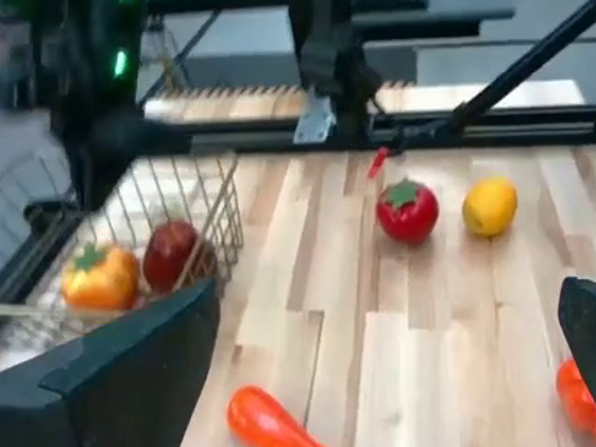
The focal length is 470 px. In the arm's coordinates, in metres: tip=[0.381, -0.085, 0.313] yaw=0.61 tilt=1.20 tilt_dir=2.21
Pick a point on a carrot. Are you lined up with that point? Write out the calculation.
Carrot: pixel (266, 428)
Where the gripper would land if lowered vertically: below the picture
Error right in the picture ≈ -0.098 m
Error up in the picture ≈ 0.100 m
Picture right, in the arm's axes = (cos(yaw), sin(yaw)) = (cos(0.61), sin(0.61)) = (0.820, 0.573)
Picture up, in the arm's axes = (-sin(yaw), cos(yaw)) = (-0.573, 0.820)
Move = error right × picture right + error up × picture up = -0.098 × (0.820, 0.573) + 0.100 × (-0.573, 0.820) = (-0.138, 0.026) m
Goal = tip + move = (0.381, -0.085) + (-0.138, 0.026) = (0.243, -0.059) m
Distance to move = √((-0.138)² + 0.026²) = 0.140 m
Lined up (within 0.02 m)? 0.140 ≥ 0.02, so no
